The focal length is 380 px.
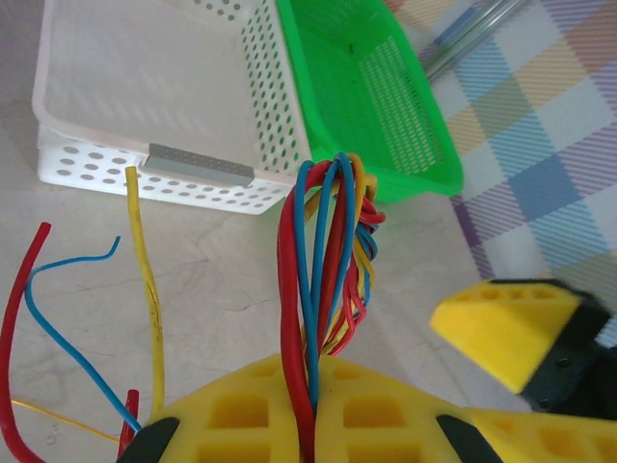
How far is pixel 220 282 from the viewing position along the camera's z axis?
1.090 feet

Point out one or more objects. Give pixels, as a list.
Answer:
- cables [323, 251]

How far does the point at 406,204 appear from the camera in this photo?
1.901 ft

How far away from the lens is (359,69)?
643 mm

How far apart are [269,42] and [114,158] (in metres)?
0.25

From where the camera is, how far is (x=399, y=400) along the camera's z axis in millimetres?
69

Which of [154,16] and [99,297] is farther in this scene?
[154,16]

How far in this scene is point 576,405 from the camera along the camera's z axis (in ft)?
0.58

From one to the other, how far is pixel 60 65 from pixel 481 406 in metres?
0.59

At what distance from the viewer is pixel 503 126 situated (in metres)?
0.69

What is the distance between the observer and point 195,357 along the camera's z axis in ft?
0.96

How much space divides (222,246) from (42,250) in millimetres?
138

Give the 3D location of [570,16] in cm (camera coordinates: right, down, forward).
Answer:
(44.2, -35.7, 62.1)

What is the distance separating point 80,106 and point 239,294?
0.21m

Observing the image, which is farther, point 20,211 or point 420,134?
point 420,134

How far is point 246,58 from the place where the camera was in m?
0.46

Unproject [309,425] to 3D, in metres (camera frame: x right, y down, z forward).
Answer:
(0.001, 0.033, 0.065)

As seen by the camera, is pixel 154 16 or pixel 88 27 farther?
pixel 154 16
